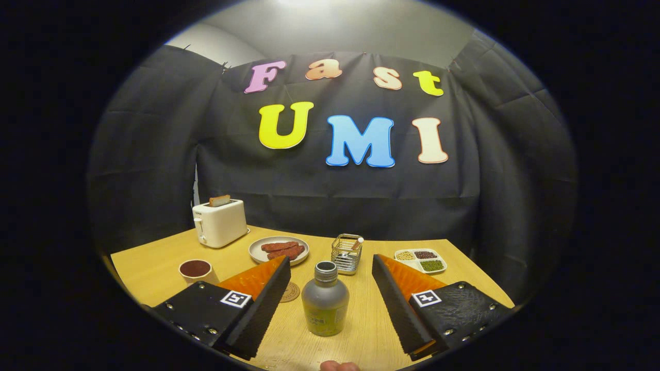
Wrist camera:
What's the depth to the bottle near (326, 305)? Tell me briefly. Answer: Seen from the camera, the bottle near (326, 305) lies at a depth of 16.6 cm.
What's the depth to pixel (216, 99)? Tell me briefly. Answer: Seen from the camera, pixel (216, 99) lies at a depth of 85.1 cm.
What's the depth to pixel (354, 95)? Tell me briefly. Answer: Seen from the camera, pixel (354, 95) lies at a depth of 77.7 cm.
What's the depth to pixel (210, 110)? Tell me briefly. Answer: Seen from the camera, pixel (210, 110) lies at a depth of 86.0 cm.
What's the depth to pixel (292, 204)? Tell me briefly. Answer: Seen from the camera, pixel (292, 204) lies at a depth of 82.8 cm.
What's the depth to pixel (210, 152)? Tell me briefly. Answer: Seen from the camera, pixel (210, 152) lies at a depth of 87.8 cm.
